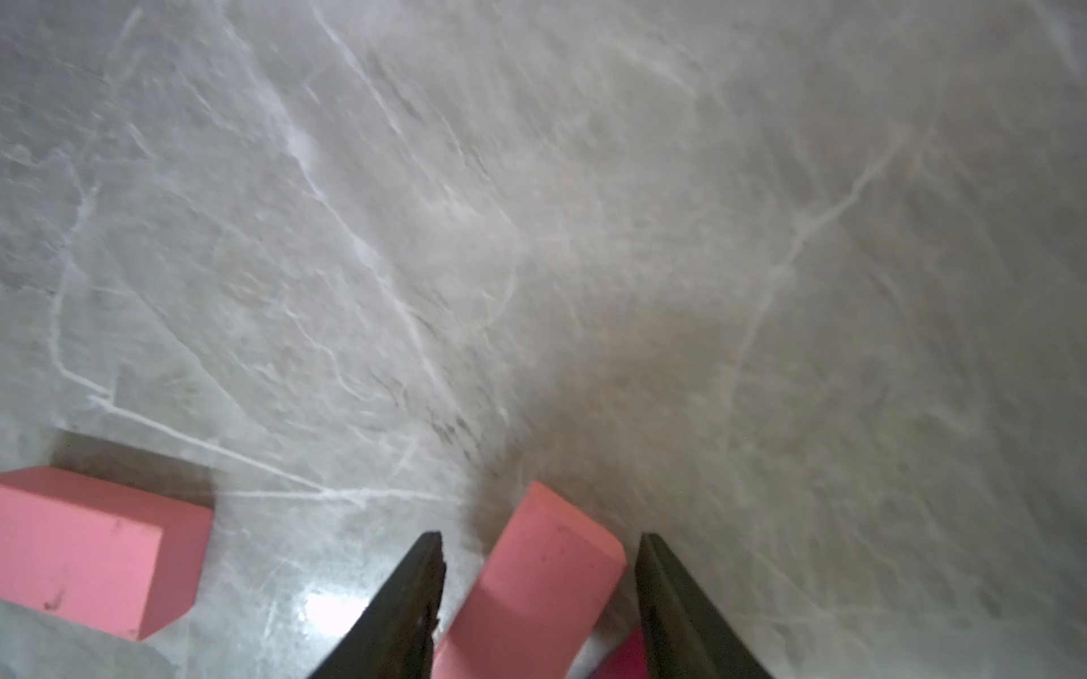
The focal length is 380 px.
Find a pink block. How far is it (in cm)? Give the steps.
Position in the image: (556, 564)
Endpoints: (479, 576), (586, 638)
Apparent span = sqrt((586 - 479)**2 + (638 - 576)**2) = 124 px
True span ~ 2.8 cm
Distance = focal length * true span / apparent span = 380 * 2.8 / 124 = 8.6 cm
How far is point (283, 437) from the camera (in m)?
0.116
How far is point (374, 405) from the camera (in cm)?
11.4
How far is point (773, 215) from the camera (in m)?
0.109
